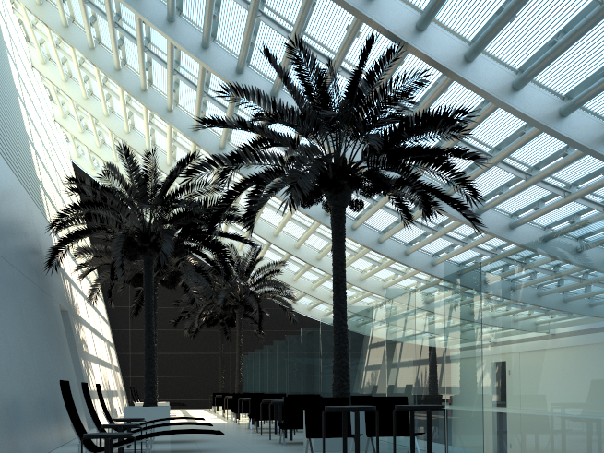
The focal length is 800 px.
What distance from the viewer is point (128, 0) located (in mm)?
19794

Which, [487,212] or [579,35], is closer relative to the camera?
[579,35]

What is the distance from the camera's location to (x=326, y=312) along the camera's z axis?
43.2m

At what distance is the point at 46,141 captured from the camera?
96.7 feet

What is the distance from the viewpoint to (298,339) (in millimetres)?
24185

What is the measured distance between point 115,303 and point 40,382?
2918 cm

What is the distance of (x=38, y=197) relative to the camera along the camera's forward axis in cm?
2168

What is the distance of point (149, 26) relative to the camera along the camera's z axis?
72.5 feet

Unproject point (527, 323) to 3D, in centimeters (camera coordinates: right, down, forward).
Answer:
(257, 109, 901)

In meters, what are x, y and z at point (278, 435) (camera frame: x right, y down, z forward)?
(-0.53, 4.49, 16.92)

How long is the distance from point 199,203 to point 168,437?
5293mm

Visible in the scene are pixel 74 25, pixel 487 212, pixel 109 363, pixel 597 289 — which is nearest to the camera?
pixel 597 289

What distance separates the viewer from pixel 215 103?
23.0 m

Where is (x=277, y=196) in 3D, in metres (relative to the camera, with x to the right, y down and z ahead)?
(-0.77, -0.90, 25.78)

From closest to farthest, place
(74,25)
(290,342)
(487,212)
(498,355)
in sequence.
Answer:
(498,355)
(487,212)
(290,342)
(74,25)

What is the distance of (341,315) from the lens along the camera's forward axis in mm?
13472

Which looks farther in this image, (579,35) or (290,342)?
(290,342)

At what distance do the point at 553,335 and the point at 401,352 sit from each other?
190 inches

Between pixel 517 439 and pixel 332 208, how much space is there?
233 inches

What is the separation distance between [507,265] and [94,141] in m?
30.5

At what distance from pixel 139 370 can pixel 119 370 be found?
1.52 meters

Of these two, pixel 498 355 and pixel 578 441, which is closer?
pixel 578 441

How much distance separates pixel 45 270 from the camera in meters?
19.1
